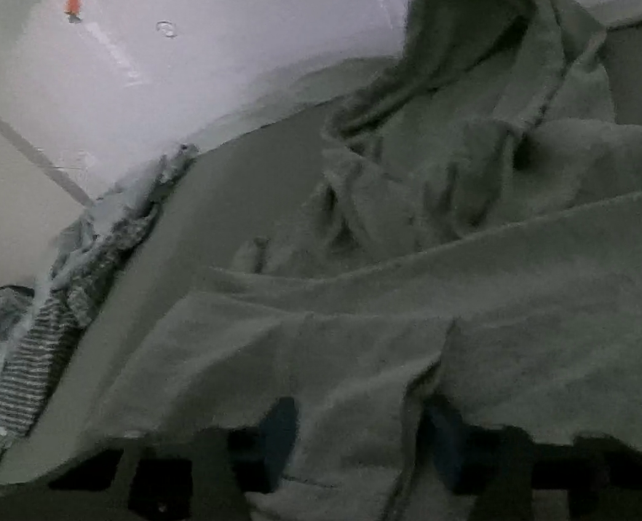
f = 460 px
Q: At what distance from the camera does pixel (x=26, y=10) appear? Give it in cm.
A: Around 52.6cm.
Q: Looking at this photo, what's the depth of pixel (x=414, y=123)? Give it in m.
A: Somewhere near 0.331m.
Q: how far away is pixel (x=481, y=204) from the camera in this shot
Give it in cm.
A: That's 21.2cm.
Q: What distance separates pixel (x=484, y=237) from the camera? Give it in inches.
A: I'd estimate 6.7in.
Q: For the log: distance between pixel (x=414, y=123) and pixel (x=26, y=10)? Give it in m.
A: I get 0.641m.
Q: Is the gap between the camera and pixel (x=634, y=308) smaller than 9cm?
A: No
